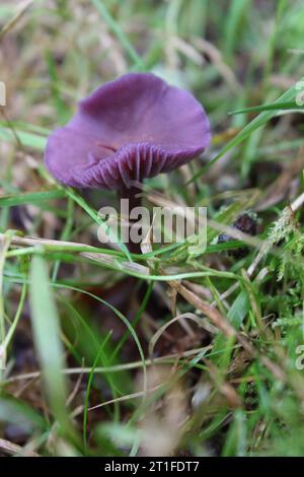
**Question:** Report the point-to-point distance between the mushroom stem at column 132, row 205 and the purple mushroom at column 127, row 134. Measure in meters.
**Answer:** 0.018 meters

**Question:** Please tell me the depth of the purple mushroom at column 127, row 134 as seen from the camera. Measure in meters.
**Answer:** 0.192 meters

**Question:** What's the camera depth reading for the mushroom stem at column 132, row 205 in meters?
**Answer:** 0.190 meters

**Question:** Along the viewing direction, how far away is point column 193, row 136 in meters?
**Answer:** 0.180 meters

